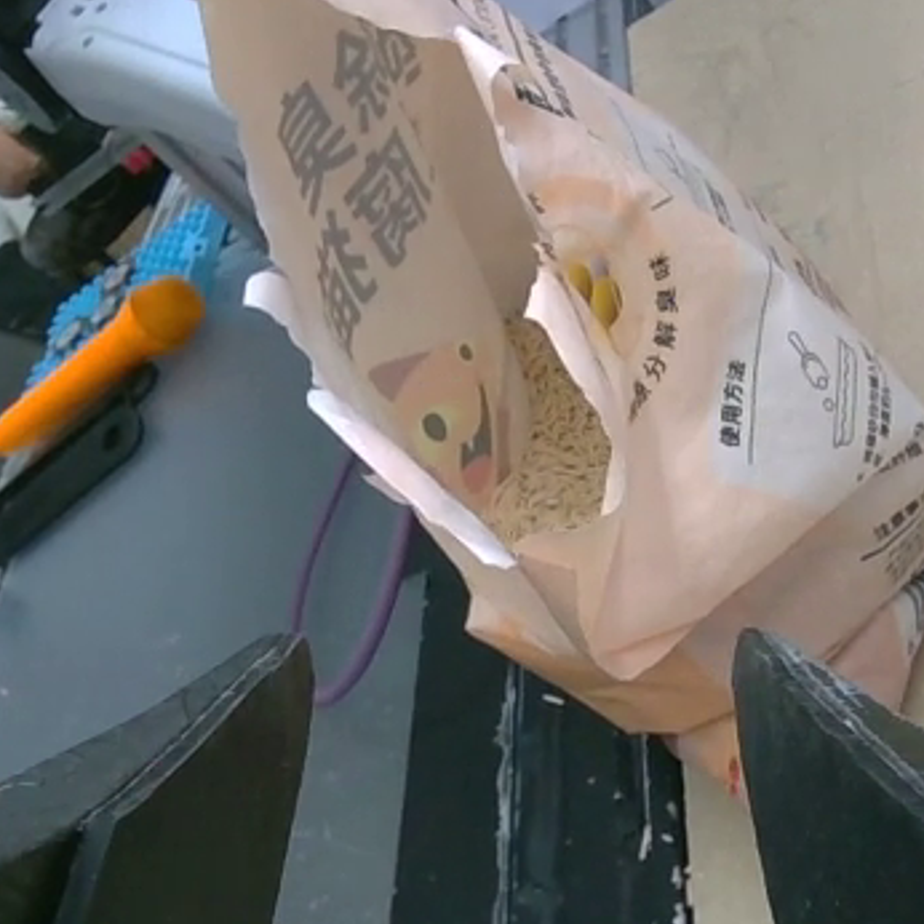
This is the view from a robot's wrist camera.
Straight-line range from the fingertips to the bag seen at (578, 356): 5 cm.
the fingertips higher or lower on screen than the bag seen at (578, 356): Lower.
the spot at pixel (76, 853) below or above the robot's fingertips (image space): Below.
